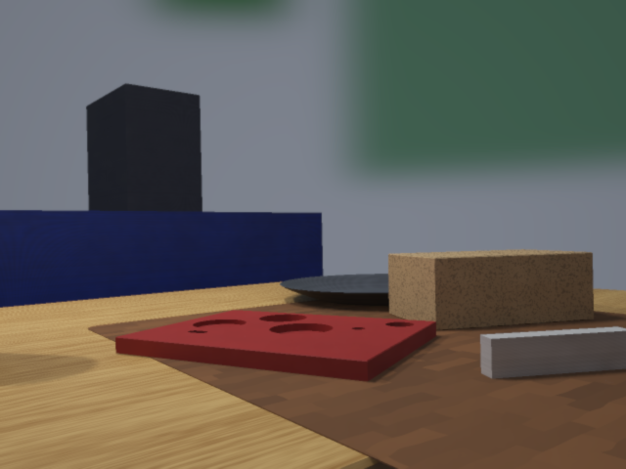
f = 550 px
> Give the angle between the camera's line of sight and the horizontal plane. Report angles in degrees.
0
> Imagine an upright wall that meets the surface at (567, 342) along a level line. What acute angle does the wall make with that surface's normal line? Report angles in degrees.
90
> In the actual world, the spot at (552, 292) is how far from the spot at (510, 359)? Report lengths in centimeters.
17.8
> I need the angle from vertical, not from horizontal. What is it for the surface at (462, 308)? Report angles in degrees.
0
